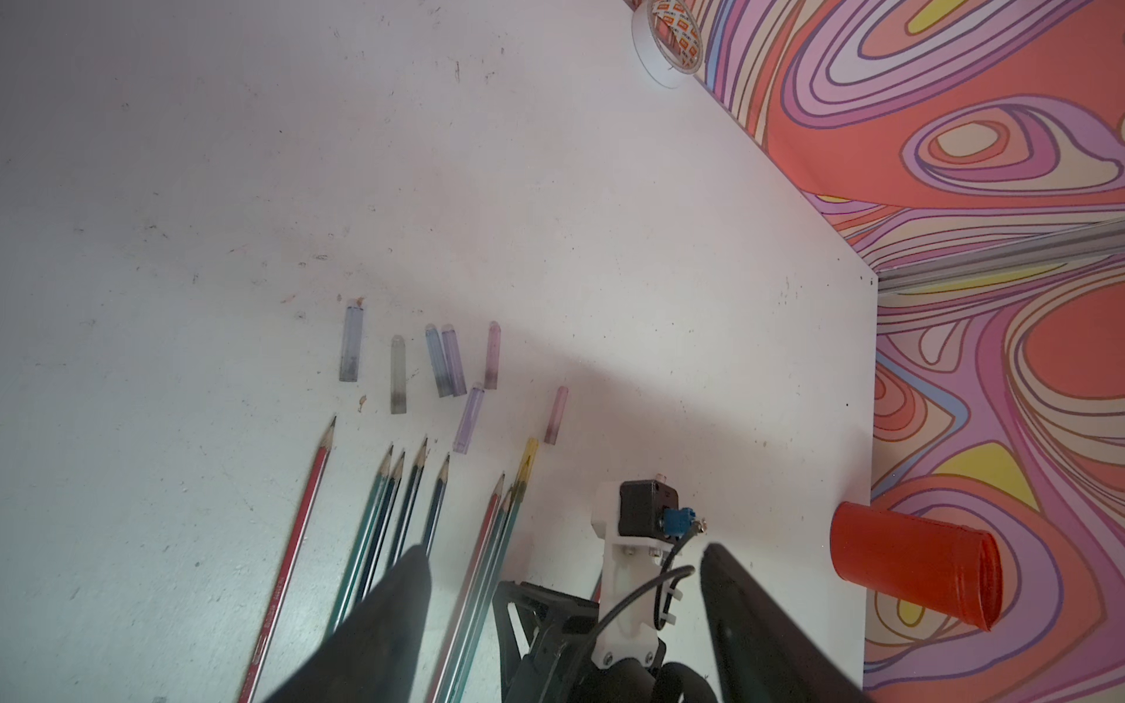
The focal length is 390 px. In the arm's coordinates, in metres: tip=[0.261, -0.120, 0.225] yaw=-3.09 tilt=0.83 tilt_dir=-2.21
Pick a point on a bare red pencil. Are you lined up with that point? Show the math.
Bare red pencil: pixel (326, 440)
Spot straight below the gripper: (388, 463)
Error right in the image ≈ -0.038 m
Error up in the image ≈ 0.016 m
Image right, in the arm's axes = (cos(yaw), sin(yaw)) = (cos(-3.09), sin(-3.09)) = (-0.999, -0.052)
Image up, in the arm's axes = (-sin(yaw), cos(yaw)) = (0.052, -0.999)
Move = error right * image right + error up * image up = -0.038 * (-0.999, -0.052) + 0.016 * (0.052, -0.999) = (0.039, -0.014) m
Goal = tip + move = (0.261, -0.120) + (0.039, -0.014) = (0.300, -0.134) m
Distance to move = sqrt(0.039^2 + (-0.014)^2) = 0.041 m
Lined up (within 0.02 m)? 0.041 >= 0.02, so no
